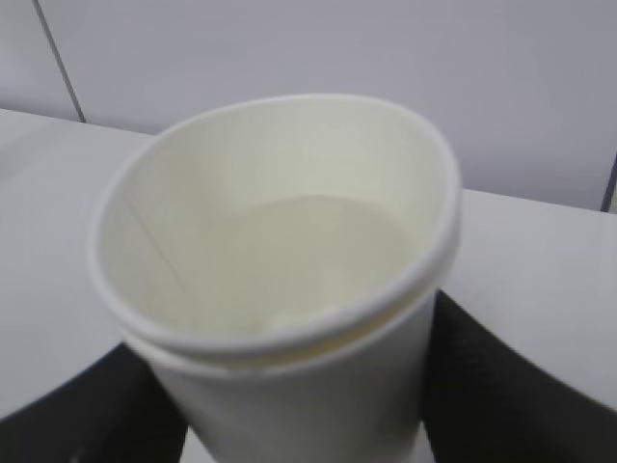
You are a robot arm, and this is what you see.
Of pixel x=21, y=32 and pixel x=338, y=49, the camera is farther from pixel x=21, y=32.
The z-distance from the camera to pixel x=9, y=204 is 328 millimeters.
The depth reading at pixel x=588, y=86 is 227 millimeters.
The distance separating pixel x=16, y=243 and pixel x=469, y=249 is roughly 262 millimeters.
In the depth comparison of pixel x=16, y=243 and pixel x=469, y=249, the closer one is pixel x=469, y=249.
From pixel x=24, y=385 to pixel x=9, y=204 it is 171 millimeters.
